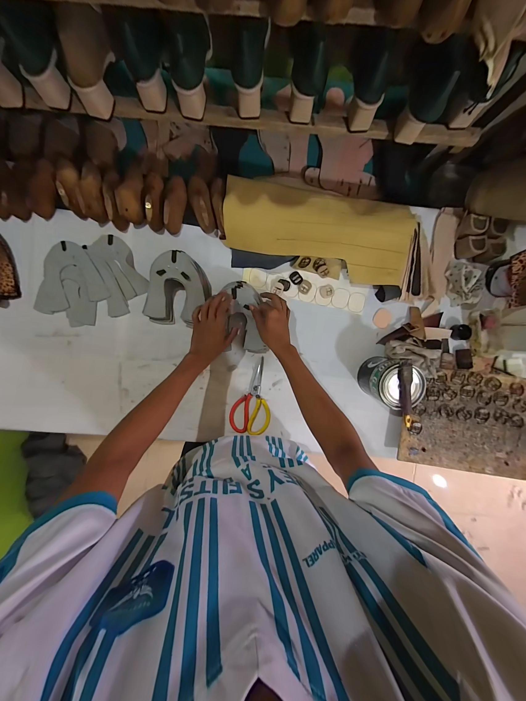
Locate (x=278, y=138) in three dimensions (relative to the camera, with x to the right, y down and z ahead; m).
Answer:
(0.048, -0.659, 0.758)

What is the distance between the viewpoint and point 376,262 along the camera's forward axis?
2.055 ft

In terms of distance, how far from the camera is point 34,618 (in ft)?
0.551

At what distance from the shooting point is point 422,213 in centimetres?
65.2

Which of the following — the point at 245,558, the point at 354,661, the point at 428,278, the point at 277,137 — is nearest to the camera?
the point at 354,661

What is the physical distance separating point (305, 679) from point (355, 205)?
759mm

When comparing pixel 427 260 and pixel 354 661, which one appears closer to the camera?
pixel 354 661

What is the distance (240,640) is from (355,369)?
0.603m

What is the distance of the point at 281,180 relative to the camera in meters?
0.748

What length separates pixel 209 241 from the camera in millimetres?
651

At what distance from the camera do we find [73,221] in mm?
631

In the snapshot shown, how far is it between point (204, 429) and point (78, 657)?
512mm

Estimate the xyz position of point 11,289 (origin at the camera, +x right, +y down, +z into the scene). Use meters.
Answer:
(-0.649, -0.159, 0.631)

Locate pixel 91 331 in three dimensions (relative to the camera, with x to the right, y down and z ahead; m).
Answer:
(-0.457, -0.050, 0.652)

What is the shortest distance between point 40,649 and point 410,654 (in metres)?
0.237

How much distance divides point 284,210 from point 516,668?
2.262 ft

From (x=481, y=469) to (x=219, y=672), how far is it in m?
0.779

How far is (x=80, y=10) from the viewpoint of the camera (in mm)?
409

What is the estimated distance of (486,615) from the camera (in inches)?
6.31

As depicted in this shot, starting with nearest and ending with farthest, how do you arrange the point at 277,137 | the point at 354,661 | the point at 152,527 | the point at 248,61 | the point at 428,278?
the point at 354,661, the point at 152,527, the point at 248,61, the point at 428,278, the point at 277,137

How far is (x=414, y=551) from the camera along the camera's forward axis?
0.203m

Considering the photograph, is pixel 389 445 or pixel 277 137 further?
pixel 277 137

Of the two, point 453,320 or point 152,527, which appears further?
point 453,320
